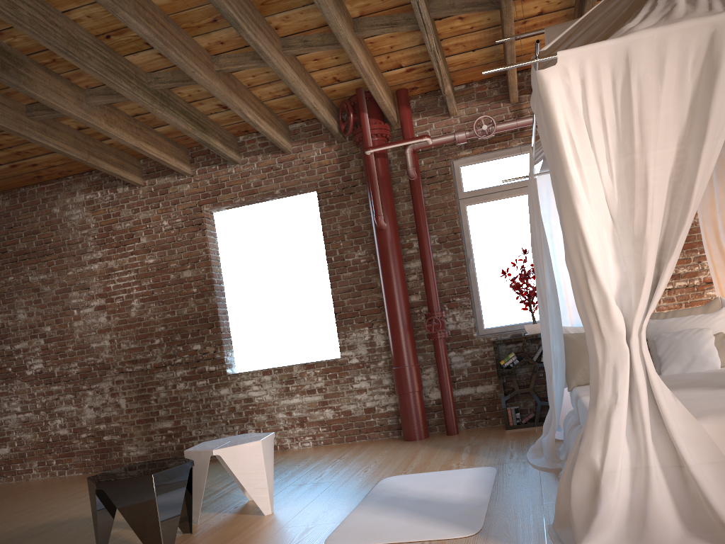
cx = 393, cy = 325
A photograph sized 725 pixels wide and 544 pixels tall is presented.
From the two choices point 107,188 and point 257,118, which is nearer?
point 257,118

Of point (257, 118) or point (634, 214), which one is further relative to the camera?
point (257, 118)

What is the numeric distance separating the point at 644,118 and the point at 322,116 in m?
3.82

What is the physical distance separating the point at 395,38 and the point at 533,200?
192cm

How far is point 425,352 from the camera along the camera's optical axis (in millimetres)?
6279

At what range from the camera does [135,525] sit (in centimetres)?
339

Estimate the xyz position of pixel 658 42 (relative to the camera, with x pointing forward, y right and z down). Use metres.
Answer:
(2.49, 1.05, -1.13)

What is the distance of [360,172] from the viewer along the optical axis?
6.39m

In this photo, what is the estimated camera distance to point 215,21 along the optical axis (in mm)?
4518

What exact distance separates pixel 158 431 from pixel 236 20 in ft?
14.8

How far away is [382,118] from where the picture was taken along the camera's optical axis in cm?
611

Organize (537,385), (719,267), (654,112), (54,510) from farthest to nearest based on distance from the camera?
(537,385)
(54,510)
(719,267)
(654,112)

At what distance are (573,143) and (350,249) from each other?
404cm

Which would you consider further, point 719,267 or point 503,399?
point 503,399

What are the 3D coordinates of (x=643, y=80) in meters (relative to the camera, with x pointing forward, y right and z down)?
(2.49, 1.00, -0.98)

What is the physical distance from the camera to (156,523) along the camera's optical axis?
3400 mm

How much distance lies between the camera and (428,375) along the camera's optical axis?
6.28 metres

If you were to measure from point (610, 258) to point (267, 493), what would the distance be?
2.66 metres

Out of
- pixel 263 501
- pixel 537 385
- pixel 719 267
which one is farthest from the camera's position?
pixel 537 385

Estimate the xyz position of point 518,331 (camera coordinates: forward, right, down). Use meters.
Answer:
(6.18, 1.24, 0.05)

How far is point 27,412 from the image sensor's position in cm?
727

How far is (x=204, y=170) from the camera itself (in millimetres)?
6747

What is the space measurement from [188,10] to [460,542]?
3.92 m
